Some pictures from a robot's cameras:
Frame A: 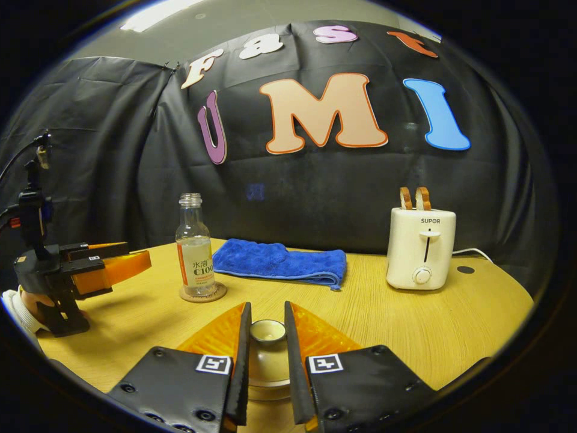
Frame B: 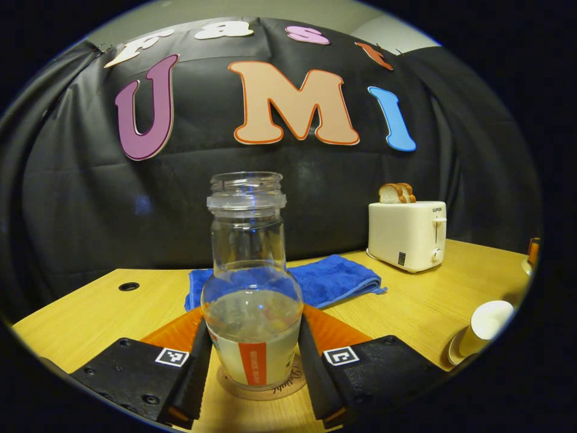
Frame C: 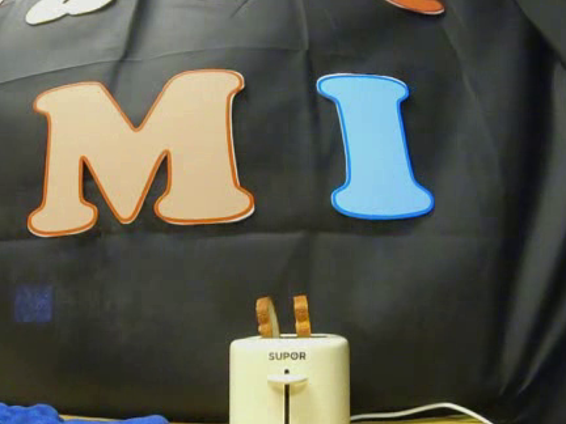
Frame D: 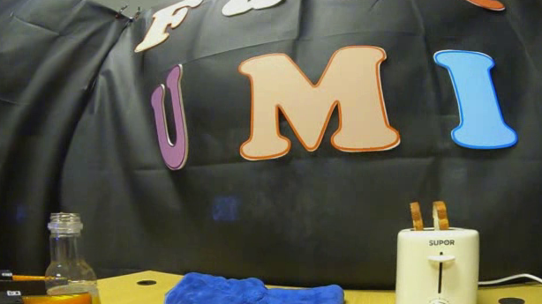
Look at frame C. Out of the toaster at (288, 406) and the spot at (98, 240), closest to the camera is the toaster at (288, 406).
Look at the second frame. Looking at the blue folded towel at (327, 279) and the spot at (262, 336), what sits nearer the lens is the spot at (262, 336).
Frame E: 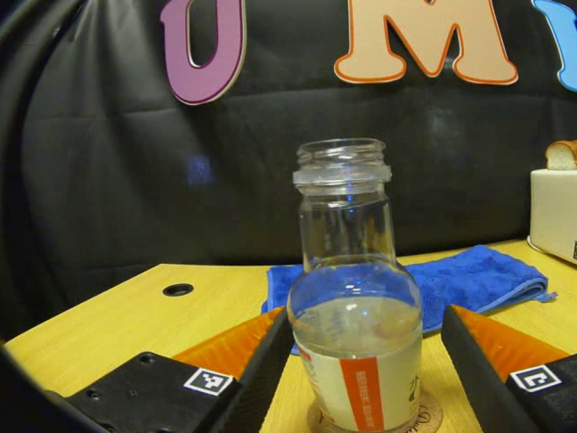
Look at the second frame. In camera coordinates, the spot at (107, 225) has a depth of 346 millimetres.
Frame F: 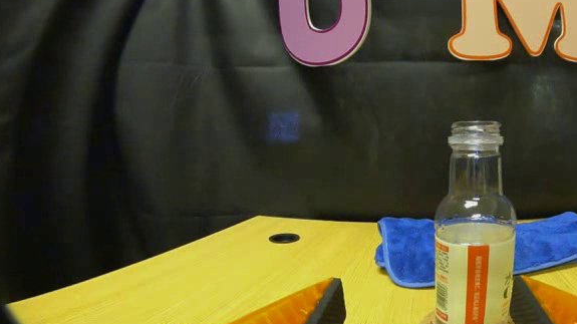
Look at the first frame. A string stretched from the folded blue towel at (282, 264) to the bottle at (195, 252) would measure 219 millimetres.
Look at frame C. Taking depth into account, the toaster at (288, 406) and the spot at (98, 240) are 452 millimetres apart.
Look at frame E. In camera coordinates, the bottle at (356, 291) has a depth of 99 millimetres.
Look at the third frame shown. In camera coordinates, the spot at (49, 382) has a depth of 598 millimetres.
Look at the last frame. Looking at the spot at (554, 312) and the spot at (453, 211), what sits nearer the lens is the spot at (554, 312).
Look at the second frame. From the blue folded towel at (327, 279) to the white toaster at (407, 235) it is 192 millimetres.
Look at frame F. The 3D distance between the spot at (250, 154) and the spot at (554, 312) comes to 627 millimetres.
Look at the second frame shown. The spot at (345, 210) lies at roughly 481 millimetres from the camera.
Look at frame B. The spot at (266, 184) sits 86 millimetres from the camera.
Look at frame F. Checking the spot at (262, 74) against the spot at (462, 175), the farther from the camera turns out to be the spot at (262, 74).
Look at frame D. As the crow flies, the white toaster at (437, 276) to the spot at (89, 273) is 442 millimetres.
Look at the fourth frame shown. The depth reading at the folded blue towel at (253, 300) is 434 millimetres.
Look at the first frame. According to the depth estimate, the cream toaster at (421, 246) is 284 millimetres from the camera.
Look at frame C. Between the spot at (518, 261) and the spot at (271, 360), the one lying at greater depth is the spot at (518, 261).
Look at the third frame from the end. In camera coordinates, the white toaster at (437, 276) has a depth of 306 millimetres.
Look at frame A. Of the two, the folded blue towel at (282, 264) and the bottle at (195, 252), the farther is the folded blue towel.
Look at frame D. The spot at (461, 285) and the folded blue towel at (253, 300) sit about 350 millimetres from each other.
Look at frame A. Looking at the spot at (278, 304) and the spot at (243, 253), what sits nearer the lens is the spot at (278, 304).
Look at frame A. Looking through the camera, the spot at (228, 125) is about 646 millimetres away.
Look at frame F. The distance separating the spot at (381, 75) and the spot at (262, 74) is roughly 247 millimetres.
